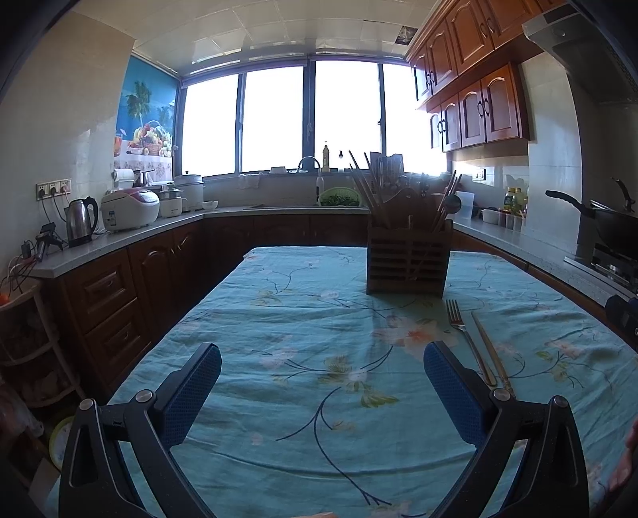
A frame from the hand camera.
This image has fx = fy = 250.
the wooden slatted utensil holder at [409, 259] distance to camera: 0.38 m.
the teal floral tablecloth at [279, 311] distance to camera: 0.39 m.
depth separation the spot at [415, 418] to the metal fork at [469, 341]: 0.10 m.
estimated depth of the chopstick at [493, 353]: 0.25 m.
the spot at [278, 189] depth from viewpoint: 2.00 m.
